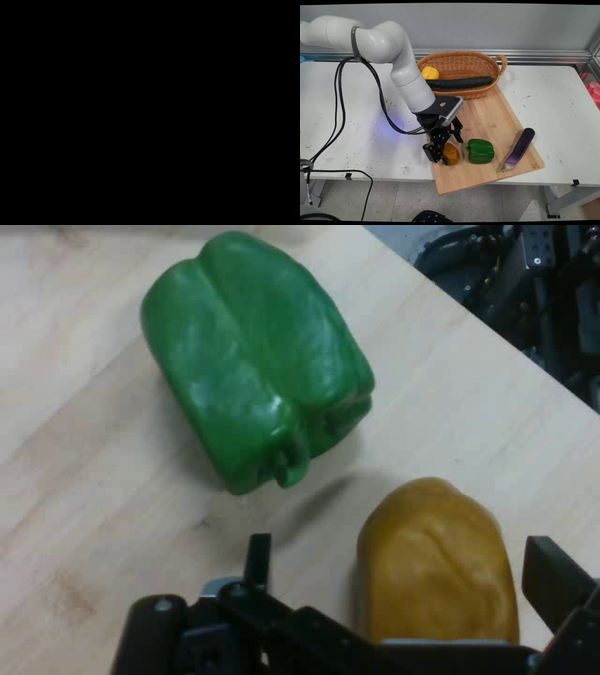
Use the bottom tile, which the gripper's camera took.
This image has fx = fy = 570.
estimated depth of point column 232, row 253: 0.196m
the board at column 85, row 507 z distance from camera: 0.228m
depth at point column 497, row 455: 0.238m
